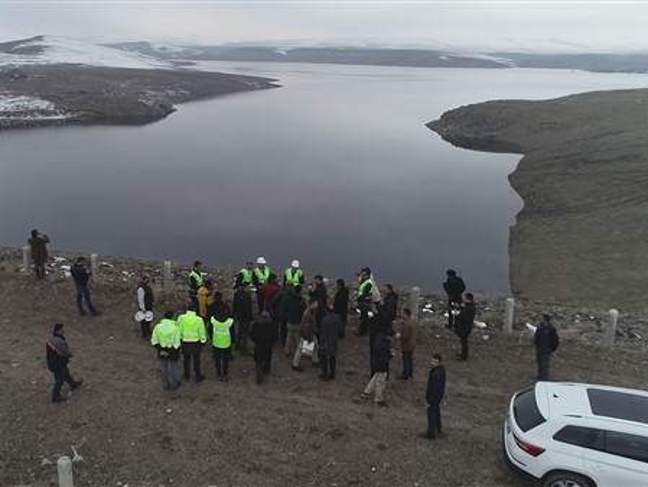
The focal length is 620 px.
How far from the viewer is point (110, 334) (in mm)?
15208

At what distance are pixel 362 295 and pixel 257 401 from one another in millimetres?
4311

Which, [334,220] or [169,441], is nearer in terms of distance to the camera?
[169,441]

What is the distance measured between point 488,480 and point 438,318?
8.16 m

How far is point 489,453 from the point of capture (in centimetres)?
1104

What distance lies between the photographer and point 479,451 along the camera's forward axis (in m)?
11.1

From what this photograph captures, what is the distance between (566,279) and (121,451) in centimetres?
1940

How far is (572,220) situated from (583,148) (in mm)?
16460

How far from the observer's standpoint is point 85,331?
606 inches

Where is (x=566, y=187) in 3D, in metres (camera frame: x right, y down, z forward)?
(14.86, -3.46, 39.24)

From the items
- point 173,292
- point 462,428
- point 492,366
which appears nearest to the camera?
point 462,428

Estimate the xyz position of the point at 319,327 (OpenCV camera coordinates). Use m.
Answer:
(-0.11, 1.95, 14.47)

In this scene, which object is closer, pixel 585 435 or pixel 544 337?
pixel 585 435

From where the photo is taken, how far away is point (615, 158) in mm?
41797

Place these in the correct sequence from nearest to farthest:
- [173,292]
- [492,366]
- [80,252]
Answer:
[492,366] → [173,292] → [80,252]

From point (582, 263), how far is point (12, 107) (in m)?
72.0

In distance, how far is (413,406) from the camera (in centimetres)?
1239

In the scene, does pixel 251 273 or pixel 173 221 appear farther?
pixel 173 221

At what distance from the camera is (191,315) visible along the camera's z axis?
1244 cm

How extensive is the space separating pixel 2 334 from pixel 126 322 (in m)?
3.00

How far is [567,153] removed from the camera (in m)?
47.1

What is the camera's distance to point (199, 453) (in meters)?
10.6

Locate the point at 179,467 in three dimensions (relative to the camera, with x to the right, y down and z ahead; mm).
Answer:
(-2421, 3751, 10259)
